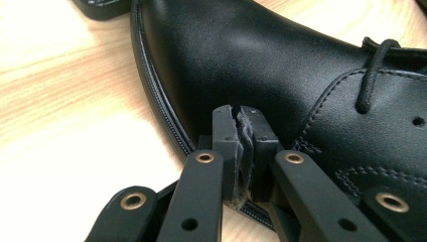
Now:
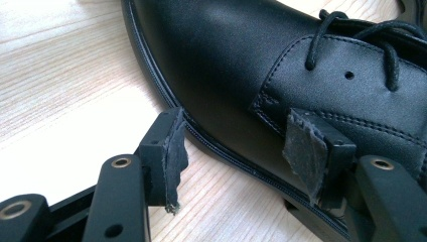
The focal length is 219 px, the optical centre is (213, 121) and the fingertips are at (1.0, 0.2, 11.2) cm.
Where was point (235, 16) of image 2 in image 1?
[263, 45]
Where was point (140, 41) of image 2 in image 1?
[150, 74]
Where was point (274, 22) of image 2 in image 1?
[311, 51]
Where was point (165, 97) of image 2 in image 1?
[178, 138]
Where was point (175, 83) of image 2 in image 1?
[190, 123]
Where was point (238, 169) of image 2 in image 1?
[260, 226]
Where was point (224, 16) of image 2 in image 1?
[249, 45]
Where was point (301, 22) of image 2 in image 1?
[345, 51]
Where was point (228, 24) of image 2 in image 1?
[253, 56]
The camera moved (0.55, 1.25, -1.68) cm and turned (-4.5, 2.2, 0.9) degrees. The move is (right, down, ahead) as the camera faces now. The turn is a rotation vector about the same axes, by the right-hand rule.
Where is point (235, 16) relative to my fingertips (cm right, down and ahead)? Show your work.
In image 1: (263, 45)
Lens distortion: small
Without the rotation = (263, 45) rotated by (4.5, -2.2, -0.9) degrees = (254, 25)
Shift in x = 254 - 235 = 19 px
Pixels from centre = 254 - 213 = 41 px
Depth = (focal length · move right - pixels from centre · move ahead) / shift = (219 · 0.55 - 41 · (-1.68)) / 19 = (120.45 - (-68.88)) / 19 = 189.33 / 19 = 10.0 cm
Right of the camera = (x - centre x) · depth / focal length = (235 - 213) · 10.0 / 219 = 1.0 cm
Down from the camera = (y - centre y) · depth / focal length = (16 - 121) · 10.0 / 219 = -4.8 cm
From the fingertips = (right, down, depth) - fingertips = (1.0, -4.8, 10.0) - (1.0, 0.2, 11.2) = (0.0, -5.0, -1.2) cm
If I closed now, would that point be between the fingertips? no
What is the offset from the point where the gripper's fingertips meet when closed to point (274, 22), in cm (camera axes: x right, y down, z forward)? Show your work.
In image 1: (311, 51)
Lens distortion: small
Without the rotation = (311, 51) rotated by (4.5, -2.2, -0.9) degrees = (302, 31)
Shift in x = 302 - 274 = 28 px
Pixels from centre = 302 - 213 = 89 px
Depth = (focal length · move right - pixels from centre · move ahead) / shift = (219 · 0.55 - 89 · (-1.68)) / 28 = (120.45 - (-149.52)) / 28 = 269.97 / 28 = 9.6 cm
Right of the camera = (x - centre x) · depth / focal length = (274 - 213) · 9.6 / 219 = 2.7 cm
Down from the camera = (y - centre y) · depth / focal length = (22 - 121) · 9.6 / 219 = -4.3 cm
From the fingertips = (right, down, depth) - fingertips = (2.7, -4.3, 9.6) - (1.0, 0.2, 11.2) = (1.7, -4.5, -1.6) cm
If I closed now, would that point be between the fingertips? no
